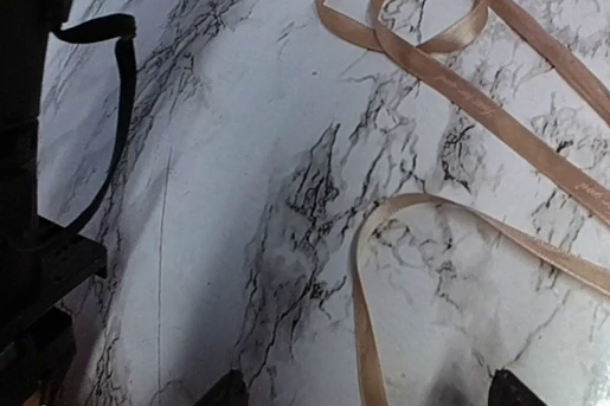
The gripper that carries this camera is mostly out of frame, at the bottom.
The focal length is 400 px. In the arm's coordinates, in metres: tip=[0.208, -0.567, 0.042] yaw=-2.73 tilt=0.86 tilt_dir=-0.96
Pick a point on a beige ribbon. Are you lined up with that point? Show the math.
Beige ribbon: pixel (533, 148)
Where the gripper would land if lowered vertically: (388, 384)
Gap right in the picture ~ 0.057 m
Gap up in the picture ~ 0.078 m
Picture right, in the arm's axes = (cos(yaw), sin(yaw)) = (cos(-2.73), sin(-2.73)) = (-0.916, -0.400)
Picture up, in the arm's axes = (-sin(yaw), cos(yaw)) = (0.400, -0.916)
Move = gap right * picture right + gap up * picture up = 0.057 * (-0.916, -0.400) + 0.078 * (0.400, -0.916) = (-0.021, -0.094) m
Target = tip + move = (0.208, -0.567) + (-0.021, -0.094) = (0.187, -0.661) m
Distance to move = sqrt((-0.021)**2 + (-0.094)**2) = 0.096 m
Lined up (within 0.02 m)? 0.096 >= 0.02, so no
